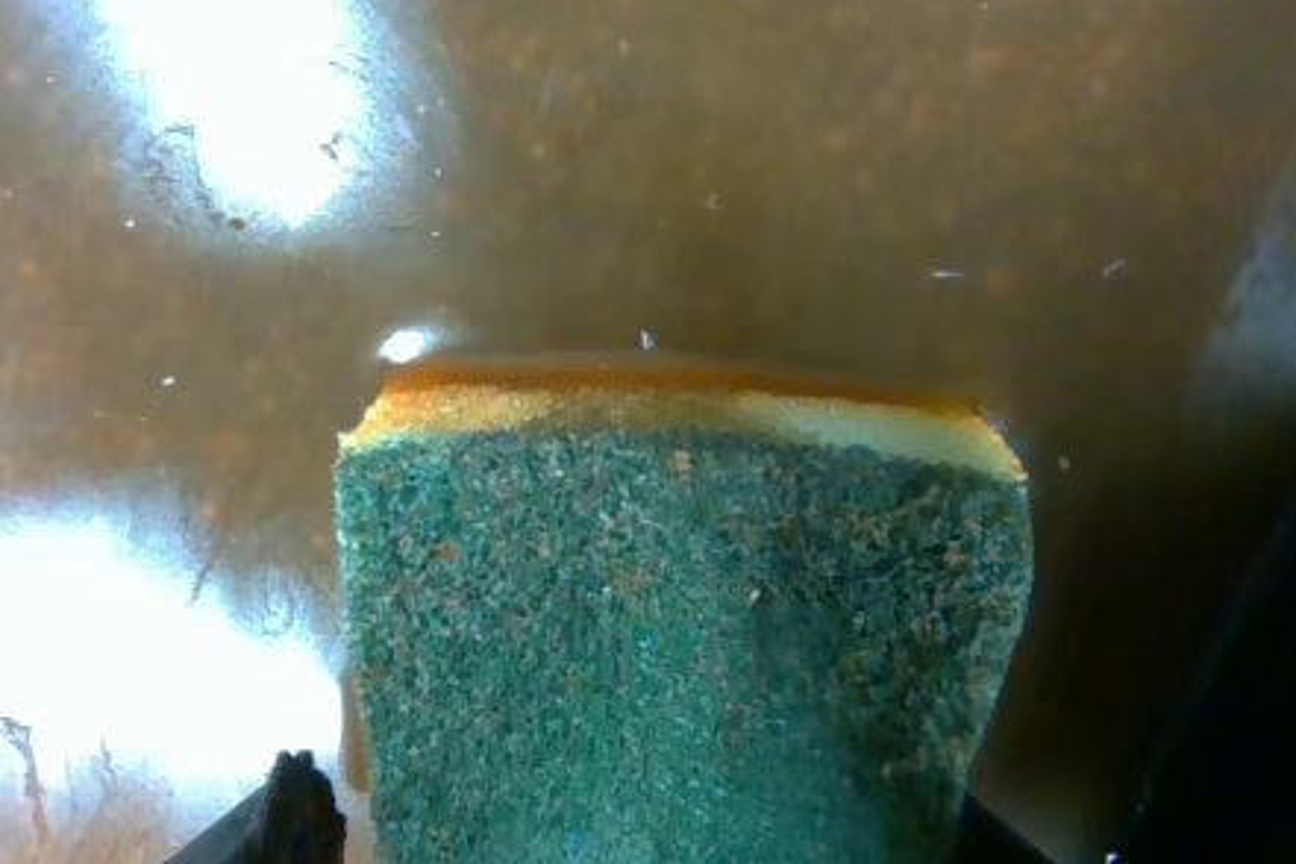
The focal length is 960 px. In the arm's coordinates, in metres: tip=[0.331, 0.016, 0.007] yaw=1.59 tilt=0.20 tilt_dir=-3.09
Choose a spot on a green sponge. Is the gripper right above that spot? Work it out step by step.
Green sponge: pixel (683, 697)
Where the gripper would land: (599, 818)
Error right in the image: about 0.006 m
Error up in the image: about 0.020 m
Image right, in the arm's axes = (cos(yaw), sin(yaw)) = (cos(1.59), sin(1.59)) = (-0.019, 1.000)
Image up, in the arm's axes = (-sin(yaw), cos(yaw)) = (-1.000, -0.019)
Move = error right * image right + error up * image up = 0.006 * (-0.019, 1.000) + 0.020 * (-1.000, -0.019) = (-0.020, 0.006) m
Target = tip + move = (0.331, 0.016) + (-0.020, 0.006) = (0.311, 0.022) m
Length of the move = sqrt((-0.020)^2 + 0.006^2) = 0.021 m
Lined up (within 0.02 m)? 0.021 >= 0.02, so no
